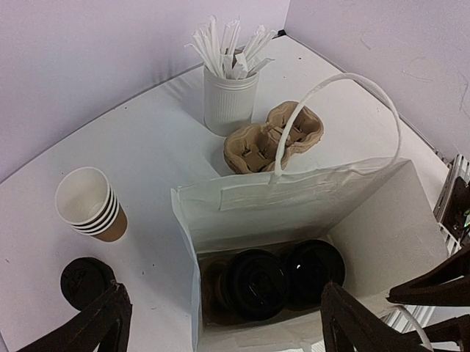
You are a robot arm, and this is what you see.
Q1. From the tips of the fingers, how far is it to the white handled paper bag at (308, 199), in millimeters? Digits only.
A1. 164

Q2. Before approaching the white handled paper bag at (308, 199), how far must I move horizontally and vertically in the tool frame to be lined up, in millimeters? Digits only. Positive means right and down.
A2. [79, 38]

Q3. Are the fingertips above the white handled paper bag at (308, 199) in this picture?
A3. no

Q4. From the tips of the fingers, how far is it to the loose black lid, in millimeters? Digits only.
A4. 333

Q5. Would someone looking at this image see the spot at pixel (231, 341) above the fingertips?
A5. no

